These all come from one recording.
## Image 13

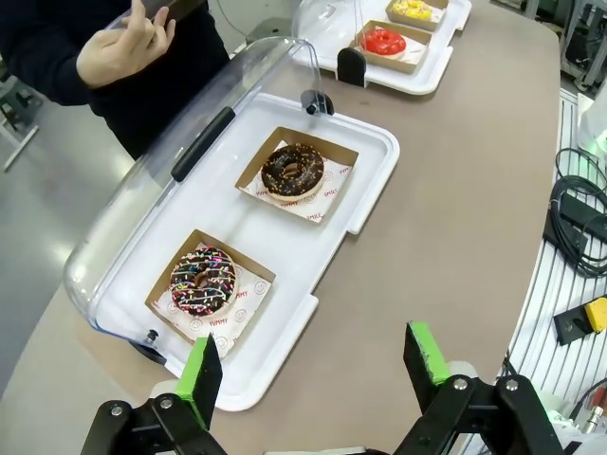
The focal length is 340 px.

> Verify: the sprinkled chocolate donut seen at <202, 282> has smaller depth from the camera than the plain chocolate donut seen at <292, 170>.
yes
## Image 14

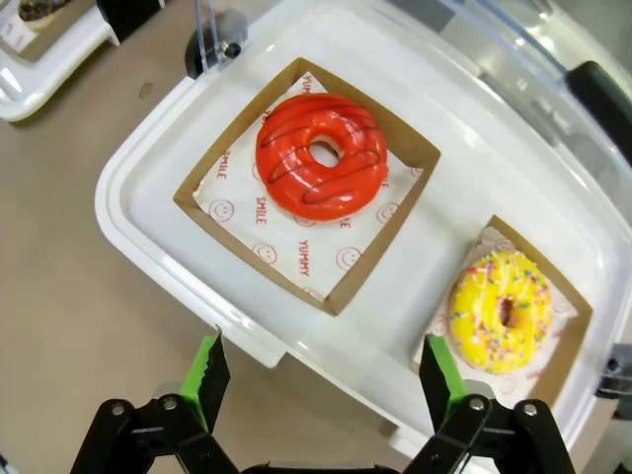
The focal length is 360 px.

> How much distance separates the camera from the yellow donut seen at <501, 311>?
~24.0 cm
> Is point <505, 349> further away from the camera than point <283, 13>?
no
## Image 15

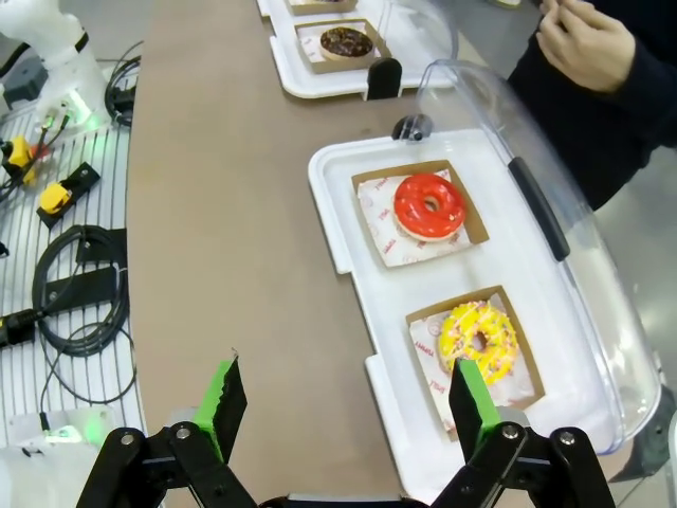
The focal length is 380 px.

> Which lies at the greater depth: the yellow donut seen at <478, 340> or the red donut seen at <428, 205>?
the red donut
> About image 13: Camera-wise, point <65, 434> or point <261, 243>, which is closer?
point <261, 243>
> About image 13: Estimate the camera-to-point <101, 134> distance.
~202.5 cm
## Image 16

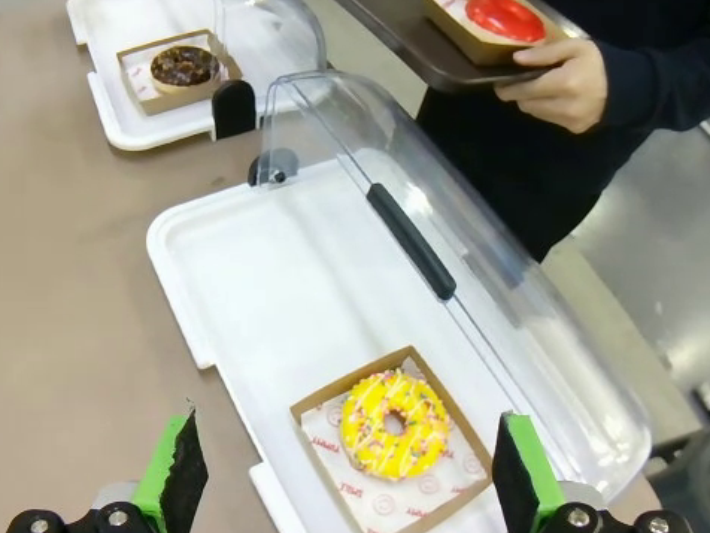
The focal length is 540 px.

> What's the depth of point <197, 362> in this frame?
~44.9 cm
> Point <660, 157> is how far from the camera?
~235.7 cm
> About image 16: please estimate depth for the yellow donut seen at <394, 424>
~44.1 cm
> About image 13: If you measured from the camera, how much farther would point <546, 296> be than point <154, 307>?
~8.2 cm
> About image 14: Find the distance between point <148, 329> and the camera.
~23.2 cm
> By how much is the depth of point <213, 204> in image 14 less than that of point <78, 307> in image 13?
6.2 cm
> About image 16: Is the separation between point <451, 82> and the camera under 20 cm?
no
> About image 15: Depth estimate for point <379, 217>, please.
~47.7 cm
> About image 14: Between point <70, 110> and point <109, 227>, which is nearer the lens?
point <109, 227>
